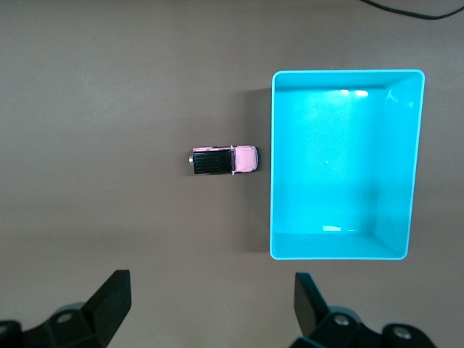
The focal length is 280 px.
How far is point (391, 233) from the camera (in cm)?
51.0
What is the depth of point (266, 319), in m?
0.63
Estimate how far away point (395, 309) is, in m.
0.61
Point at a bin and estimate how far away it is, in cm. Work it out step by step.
Position in the image: (344, 246)
Endpoints: (271, 163), (416, 165)
Size in the image = √((416 − 271)² + (165 − 163)²) = 145 px
True size ≈ 25.0 cm
Depth = focal length × true size / size in the image = 280 × 25.0 / 145 = 48.3 cm
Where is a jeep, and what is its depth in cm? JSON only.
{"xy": [224, 161], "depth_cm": 53.0}
